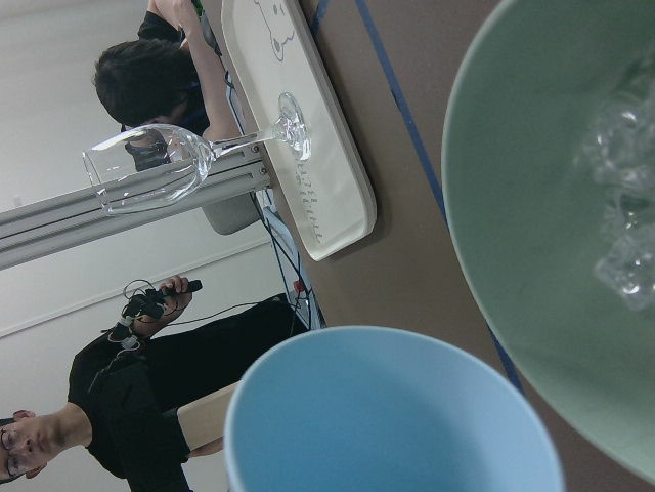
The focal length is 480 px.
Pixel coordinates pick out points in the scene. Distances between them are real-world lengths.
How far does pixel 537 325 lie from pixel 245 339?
148.7cm

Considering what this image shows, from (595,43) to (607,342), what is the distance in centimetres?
10.0

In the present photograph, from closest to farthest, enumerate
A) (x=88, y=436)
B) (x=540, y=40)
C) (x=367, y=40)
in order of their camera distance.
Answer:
(x=540, y=40) < (x=367, y=40) < (x=88, y=436)

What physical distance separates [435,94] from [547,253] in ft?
0.380

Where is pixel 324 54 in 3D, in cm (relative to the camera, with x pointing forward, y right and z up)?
(36.5, -0.2, 14.9)

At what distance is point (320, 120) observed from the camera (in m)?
0.416

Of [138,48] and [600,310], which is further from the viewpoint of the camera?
[138,48]

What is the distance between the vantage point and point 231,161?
2.102ft

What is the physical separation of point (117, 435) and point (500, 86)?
1.207 m

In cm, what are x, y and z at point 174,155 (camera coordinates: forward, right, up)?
(43.2, -13.9, 8.5)

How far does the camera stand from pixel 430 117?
267mm

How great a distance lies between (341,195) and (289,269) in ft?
2.414

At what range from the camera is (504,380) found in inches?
6.19

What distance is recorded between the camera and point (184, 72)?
3.925 feet

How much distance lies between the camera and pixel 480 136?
0.167 m

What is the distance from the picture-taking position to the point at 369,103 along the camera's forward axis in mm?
327

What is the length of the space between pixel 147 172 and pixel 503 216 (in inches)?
13.32

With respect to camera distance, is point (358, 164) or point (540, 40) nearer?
point (540, 40)

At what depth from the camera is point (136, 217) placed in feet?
2.001

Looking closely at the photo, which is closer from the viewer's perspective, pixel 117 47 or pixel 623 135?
pixel 623 135

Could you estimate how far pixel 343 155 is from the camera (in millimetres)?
360

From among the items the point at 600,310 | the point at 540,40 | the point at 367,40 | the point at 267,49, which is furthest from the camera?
the point at 267,49

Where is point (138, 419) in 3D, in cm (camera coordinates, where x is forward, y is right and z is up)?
(112.9, -44.9, -40.5)
